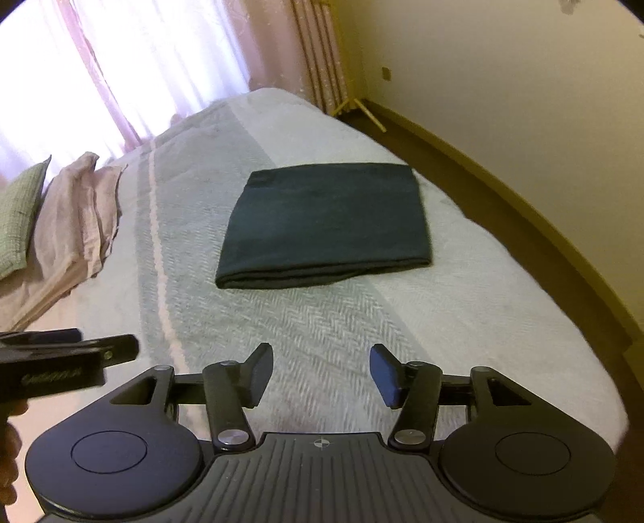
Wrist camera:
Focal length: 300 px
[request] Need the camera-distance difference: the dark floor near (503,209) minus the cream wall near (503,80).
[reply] Approximately 0.371m
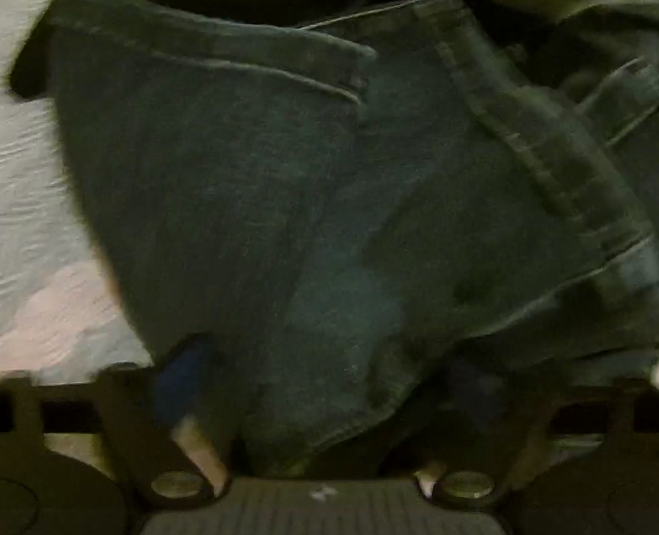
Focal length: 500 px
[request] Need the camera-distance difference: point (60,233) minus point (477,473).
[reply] Approximately 0.163m
